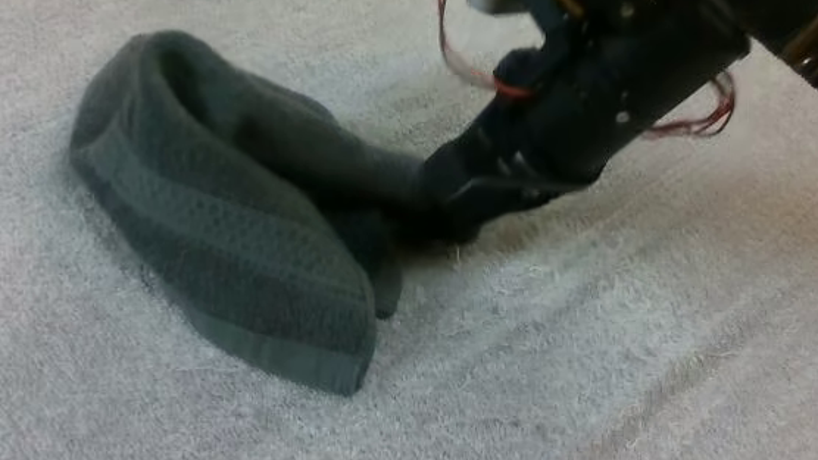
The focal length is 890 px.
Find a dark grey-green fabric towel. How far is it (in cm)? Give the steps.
Pixel: (233, 182)
Edge pixels: (76, 123), (397, 293)
Size in pixels = sqrt((397 - 76)^2 + (293 - 123)^2) = 363 px
Actual size: about 14.7 cm
Depth = focal length * actual size / size in pixels = 890 * 14.7 / 363 = 36.0 cm
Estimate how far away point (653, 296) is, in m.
0.447
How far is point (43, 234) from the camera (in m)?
0.362
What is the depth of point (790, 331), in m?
0.462
